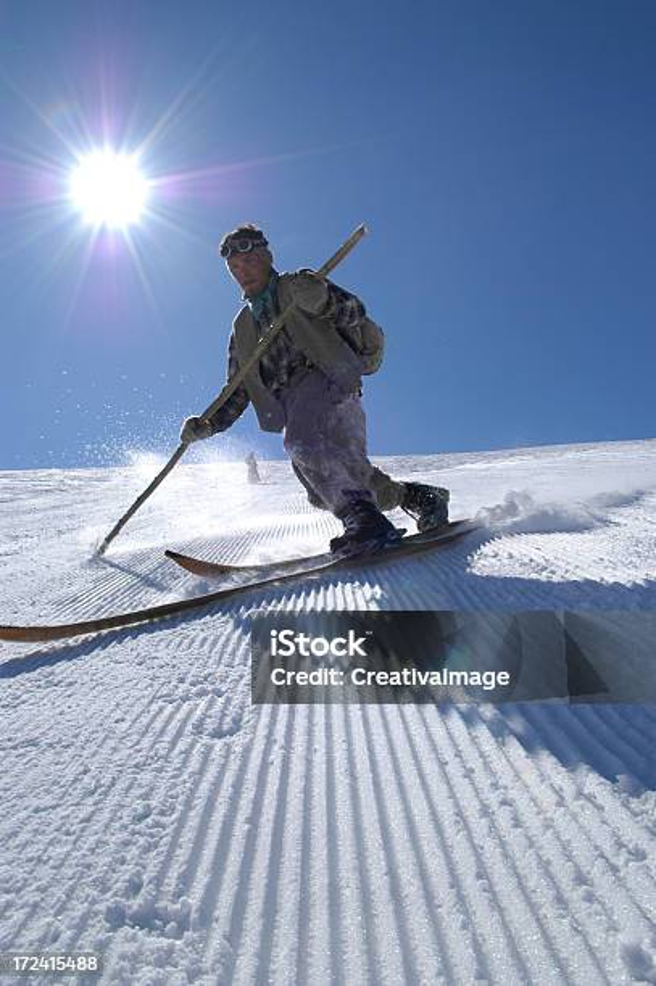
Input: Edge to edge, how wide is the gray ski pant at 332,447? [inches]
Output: I'd estimate 14.2 inches.
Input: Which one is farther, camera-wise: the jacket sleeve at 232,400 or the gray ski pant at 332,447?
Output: That's the jacket sleeve.
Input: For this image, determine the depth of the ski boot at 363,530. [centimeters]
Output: That's 330.9 centimeters.
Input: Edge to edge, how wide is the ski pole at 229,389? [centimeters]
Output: I'd put it at 4.3 centimeters.
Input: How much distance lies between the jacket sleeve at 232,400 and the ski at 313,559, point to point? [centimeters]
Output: About 124.5 centimeters, straight-line.
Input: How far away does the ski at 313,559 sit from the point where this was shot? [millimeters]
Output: About 3281 millimeters from the camera.
